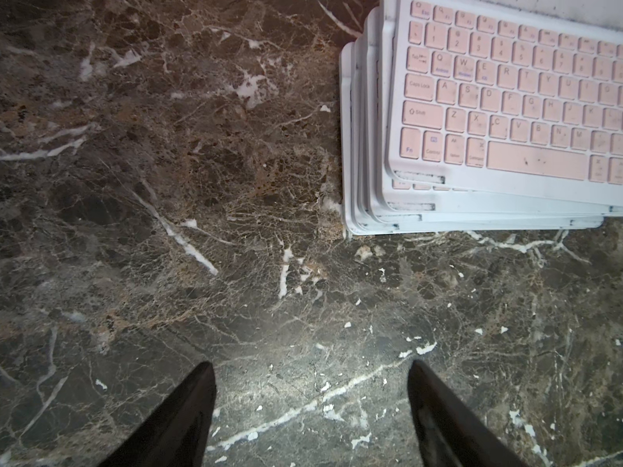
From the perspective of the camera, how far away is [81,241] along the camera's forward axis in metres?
0.192

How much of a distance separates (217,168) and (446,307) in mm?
239

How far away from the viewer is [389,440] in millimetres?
242

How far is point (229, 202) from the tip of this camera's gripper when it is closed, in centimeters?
15.2

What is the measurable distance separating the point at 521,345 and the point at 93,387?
1.251 feet

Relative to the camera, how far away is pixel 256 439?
219 mm

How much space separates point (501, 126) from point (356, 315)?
0.607ft

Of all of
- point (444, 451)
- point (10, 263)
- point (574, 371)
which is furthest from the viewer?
point (574, 371)

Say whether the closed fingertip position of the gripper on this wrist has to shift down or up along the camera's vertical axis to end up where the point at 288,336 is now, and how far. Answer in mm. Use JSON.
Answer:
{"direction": "down", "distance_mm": 33}

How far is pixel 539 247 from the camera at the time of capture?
0.275m

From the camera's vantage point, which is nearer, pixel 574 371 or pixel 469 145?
pixel 469 145

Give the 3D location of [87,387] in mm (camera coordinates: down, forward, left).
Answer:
(106, 193, 165)

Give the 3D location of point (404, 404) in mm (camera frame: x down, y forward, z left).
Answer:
(146, 245, -85)

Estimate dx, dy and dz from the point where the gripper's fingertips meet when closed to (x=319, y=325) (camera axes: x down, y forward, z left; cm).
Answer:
(2.6, 13.2, -0.8)

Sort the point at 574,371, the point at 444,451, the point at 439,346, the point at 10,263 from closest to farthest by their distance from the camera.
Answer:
the point at 444,451
the point at 10,263
the point at 439,346
the point at 574,371

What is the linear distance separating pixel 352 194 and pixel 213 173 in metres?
0.114

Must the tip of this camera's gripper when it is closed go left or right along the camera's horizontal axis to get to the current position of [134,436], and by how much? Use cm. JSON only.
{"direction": "left", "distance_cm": 4.2}

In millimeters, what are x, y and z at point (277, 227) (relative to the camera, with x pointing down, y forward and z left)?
(-5, 221, 29)

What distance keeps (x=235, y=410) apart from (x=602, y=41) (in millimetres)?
422

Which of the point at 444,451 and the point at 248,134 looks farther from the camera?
the point at 248,134

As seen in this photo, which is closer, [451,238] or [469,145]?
[469,145]

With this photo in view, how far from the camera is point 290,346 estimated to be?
0.224 meters

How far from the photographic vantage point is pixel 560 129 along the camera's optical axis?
0.212 metres

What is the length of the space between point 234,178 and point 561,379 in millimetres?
379

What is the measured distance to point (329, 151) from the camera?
22.9cm

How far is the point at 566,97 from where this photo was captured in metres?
0.214

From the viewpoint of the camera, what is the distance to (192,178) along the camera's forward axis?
0.681 ft
